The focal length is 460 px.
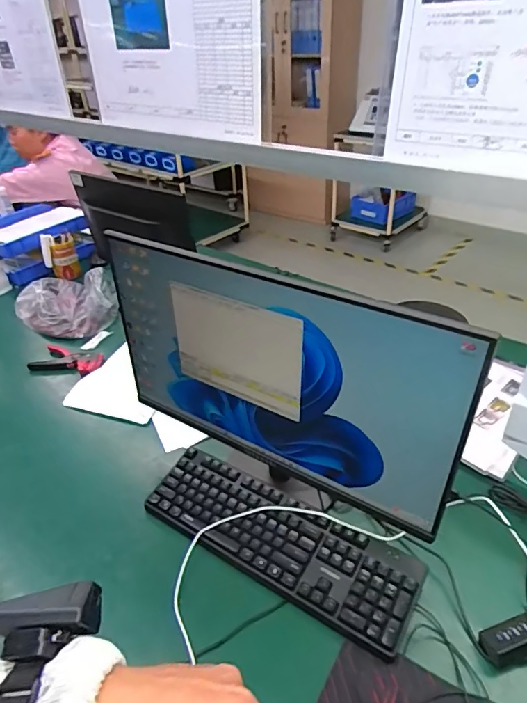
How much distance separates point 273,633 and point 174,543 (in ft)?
0.67

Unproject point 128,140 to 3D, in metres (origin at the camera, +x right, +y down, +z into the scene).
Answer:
(-0.201, -0.312, 0.689)

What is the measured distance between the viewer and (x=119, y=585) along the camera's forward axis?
0.71m

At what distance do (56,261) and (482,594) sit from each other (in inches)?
59.29

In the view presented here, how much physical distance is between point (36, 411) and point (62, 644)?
2.859 ft

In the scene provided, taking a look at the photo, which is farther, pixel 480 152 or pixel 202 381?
pixel 202 381

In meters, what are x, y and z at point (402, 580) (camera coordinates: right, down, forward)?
(0.191, 0.315, 0.640)

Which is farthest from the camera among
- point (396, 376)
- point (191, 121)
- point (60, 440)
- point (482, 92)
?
point (60, 440)

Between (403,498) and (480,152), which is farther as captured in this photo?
(403,498)

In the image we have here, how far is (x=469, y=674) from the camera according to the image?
1.915ft

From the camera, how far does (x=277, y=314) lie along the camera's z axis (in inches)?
22.62

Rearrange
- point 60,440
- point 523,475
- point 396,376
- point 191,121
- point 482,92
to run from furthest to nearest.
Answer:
1. point 60,440
2. point 523,475
3. point 191,121
4. point 396,376
5. point 482,92

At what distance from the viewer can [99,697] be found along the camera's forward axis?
278mm

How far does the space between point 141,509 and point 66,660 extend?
519 mm

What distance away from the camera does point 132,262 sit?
0.68m

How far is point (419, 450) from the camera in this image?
54.8 cm

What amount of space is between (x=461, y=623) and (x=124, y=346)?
0.91m

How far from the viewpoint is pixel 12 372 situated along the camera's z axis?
119.8cm

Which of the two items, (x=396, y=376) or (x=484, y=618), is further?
(x=484, y=618)

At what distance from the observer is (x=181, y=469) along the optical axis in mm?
823

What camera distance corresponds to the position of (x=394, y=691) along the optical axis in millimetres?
570

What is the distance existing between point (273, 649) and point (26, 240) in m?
1.49

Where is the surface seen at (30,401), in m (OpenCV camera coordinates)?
(-0.557, 0.120, 1.108)
